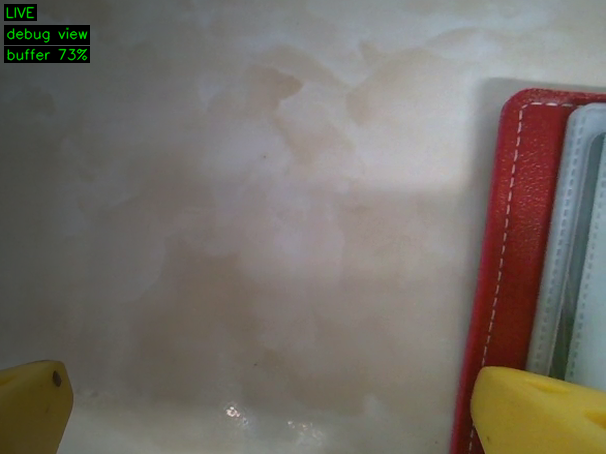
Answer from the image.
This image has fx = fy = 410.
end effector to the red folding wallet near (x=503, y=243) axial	1.5 centimeters
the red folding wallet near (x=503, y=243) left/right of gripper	Right
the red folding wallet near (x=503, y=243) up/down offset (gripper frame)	Up by 2.9 centimeters
